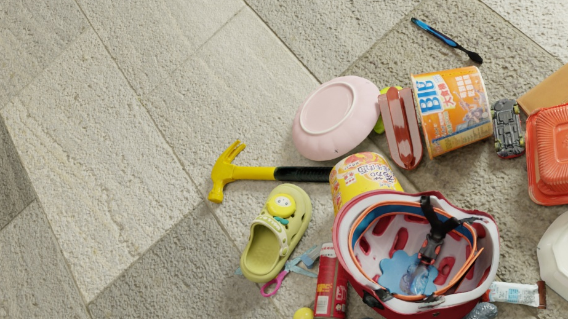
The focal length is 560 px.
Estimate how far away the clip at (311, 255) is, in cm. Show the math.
Endpoints: (301, 260), (320, 245)
Real size: about 4.4 cm
Size in the image = sqrt((320 - 301)^2 + (260 - 245)^2) = 24 px
Depth = focal length * real size / size in the image = 560 * 4.4 / 24 = 102.7 cm
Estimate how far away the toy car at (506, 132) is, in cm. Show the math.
Endpoints: (504, 98), (510, 158)
Real size: about 10.3 cm
Size in the image = sqrt((510 - 504)^2 + (158 - 98)^2) = 60 px
Depth = focal length * real size / size in the image = 560 * 10.3 / 60 = 96.1 cm
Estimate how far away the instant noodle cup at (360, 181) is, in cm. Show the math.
Endpoints: (333, 208), (401, 184)
Real size: about 12.1 cm
Size in the image = sqrt((401 - 333)^2 + (208 - 184)^2) = 72 px
Depth = focal length * real size / size in the image = 560 * 12.1 / 72 = 94.1 cm
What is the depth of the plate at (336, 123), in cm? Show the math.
Endpoints: (294, 117), (378, 117)
Real size: about 15.7 cm
Size in the image = 378 - 294 = 84 px
Depth = focal length * real size / size in the image = 560 * 15.7 / 84 = 104.7 cm
